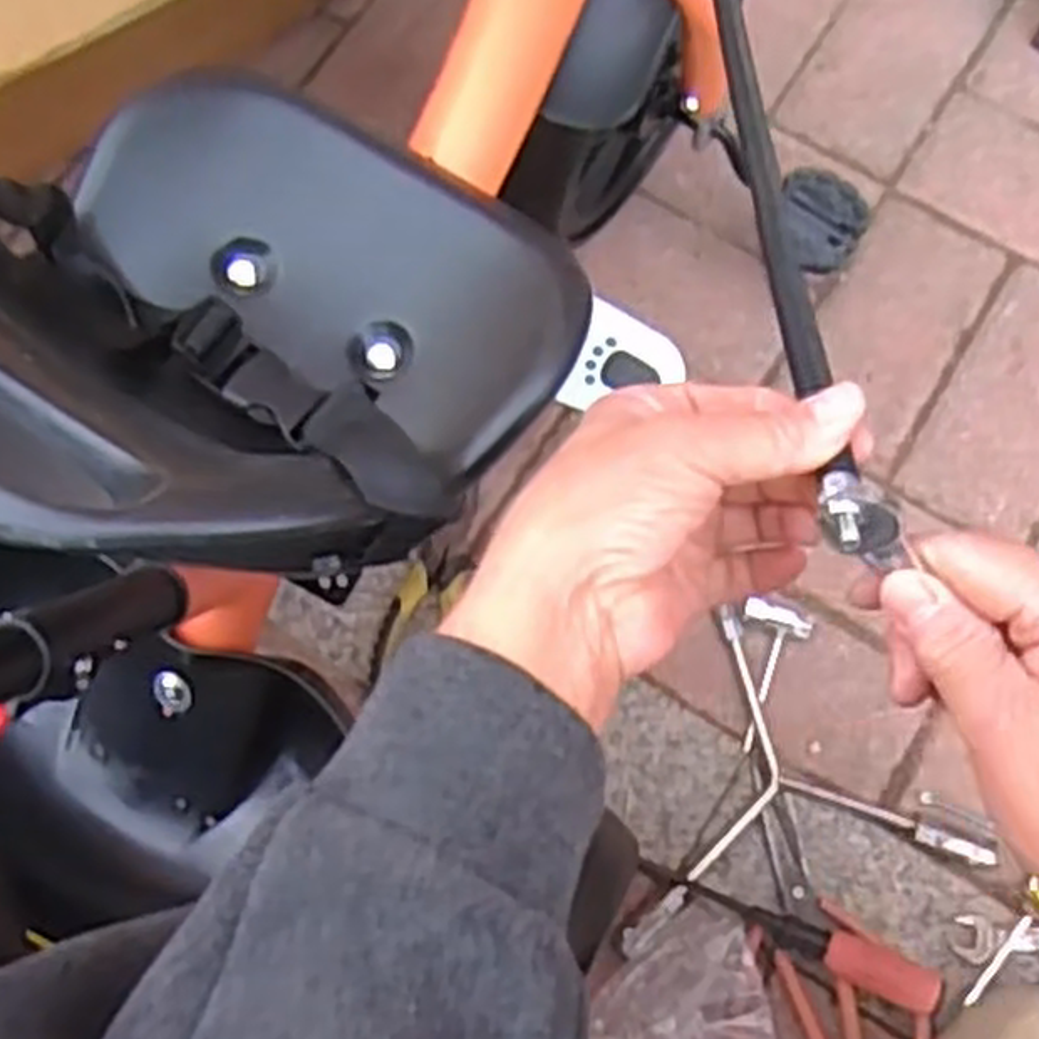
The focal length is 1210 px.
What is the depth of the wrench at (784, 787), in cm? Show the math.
Edge pixels: (622, 951), (997, 852)
True size across the line of sight ≈ 23.4 cm
Apparent size = sqrt((997 - 622)^2 + (951 - 852)^2) = 388 px
Distance = focal length * true size / apparent size = 1210 * 23.4 / 388 = 73.0 cm
